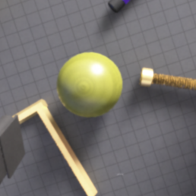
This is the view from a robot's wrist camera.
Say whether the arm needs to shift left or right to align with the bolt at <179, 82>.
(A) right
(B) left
(A) right
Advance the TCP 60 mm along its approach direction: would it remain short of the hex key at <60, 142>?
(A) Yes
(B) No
(B) No
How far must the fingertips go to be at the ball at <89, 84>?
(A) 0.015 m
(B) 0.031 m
(B) 0.031 m
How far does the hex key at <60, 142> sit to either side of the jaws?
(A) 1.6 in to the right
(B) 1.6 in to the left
(B) 1.6 in to the left
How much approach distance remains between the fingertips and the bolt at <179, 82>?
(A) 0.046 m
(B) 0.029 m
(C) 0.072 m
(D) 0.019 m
(A) 0.046 m
